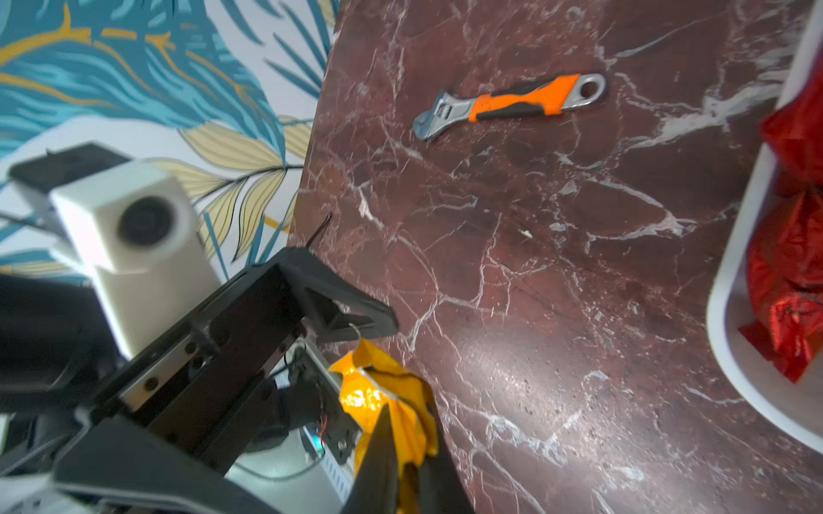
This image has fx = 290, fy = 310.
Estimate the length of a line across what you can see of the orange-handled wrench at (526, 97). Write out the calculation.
Real span ≈ 19.8 cm
Edges: (414, 119), (605, 82)
Span in the image = √((605 − 414)² + (119 − 82)²) = 195 px
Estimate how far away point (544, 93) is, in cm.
25.4
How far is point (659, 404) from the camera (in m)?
0.203
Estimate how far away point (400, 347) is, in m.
0.373
